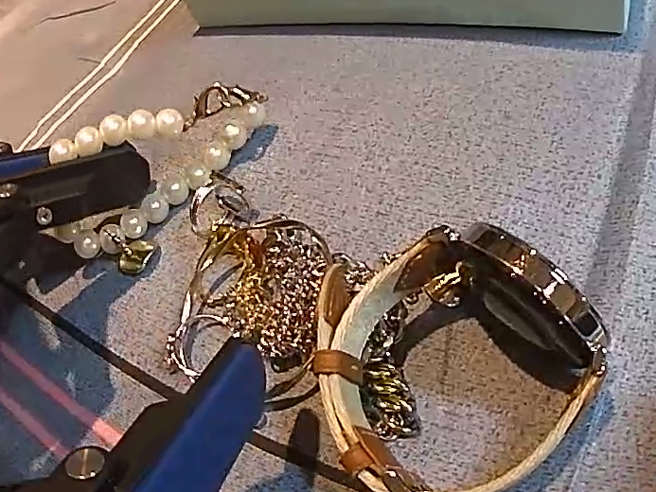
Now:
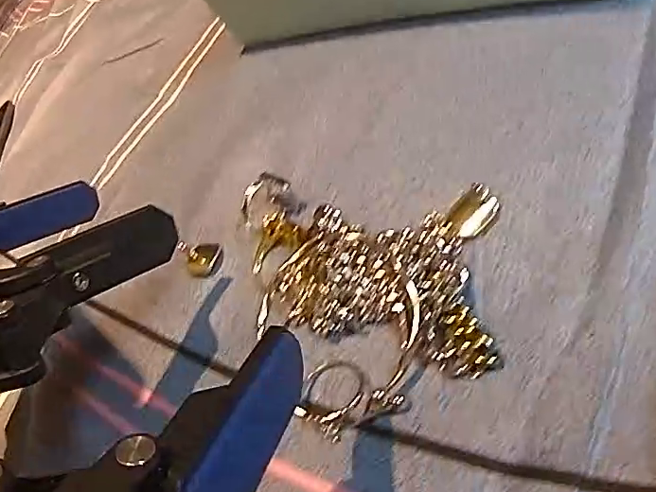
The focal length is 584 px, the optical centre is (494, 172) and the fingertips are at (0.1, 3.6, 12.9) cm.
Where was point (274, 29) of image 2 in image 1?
[234, 13]
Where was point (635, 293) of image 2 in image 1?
[615, 350]
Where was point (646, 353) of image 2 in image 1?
[624, 413]
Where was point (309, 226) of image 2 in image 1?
[262, 237]
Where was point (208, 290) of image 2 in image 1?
[141, 292]
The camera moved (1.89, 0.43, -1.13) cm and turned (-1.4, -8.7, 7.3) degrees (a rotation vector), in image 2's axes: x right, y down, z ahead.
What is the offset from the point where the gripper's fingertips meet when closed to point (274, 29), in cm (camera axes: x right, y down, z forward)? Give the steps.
In image 1: (234, 13)
Lens distortion: too large to triangulate
Depth by eye: about 26.1 cm
Right of the camera: about -10.6 cm
Down from the camera: about -6.9 cm
Offset = (right, down, depth) - fingertips = (-10.6, -6.9, 26.1) - (0.1, 3.6, 12.9) = (-10.7, -10.5, 13.2) cm
Between the fingers? no
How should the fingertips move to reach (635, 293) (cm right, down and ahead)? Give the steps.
In image 1: (615, 350)
Lens distortion: small
Without the rotation = (615, 350) rotated by (1.4, 8.7, -7.3) degrees = (732, 319)
Disparity in x = 732 - 635 = 97 px
Pixels from centre = 732 - 494 = 238 px
Depth = (focal length * move right - pixels from centre * move ahead) / disparity = (584 * 1.89 - 238 * (-1.13)) / 97 = (1103.76 - (-268.94)) / 97 = 1372.7 / 97 = 14.2 cm
Right of the camera = (x - centre x) * depth / focal length = (635 - 494) * 14.2 / 584 = 3.4 cm
Down from the camera = (y - centre y) * depth / focal length = (293 - 172) * 14.2 / 584 = 2.9 cm
Offset = (right, down, depth) - fingertips = (3.4, 2.9, 14.2) - (0.1, 3.6, 12.9) = (3.3, -0.7, 1.3) cm
Between the fingers? maybe
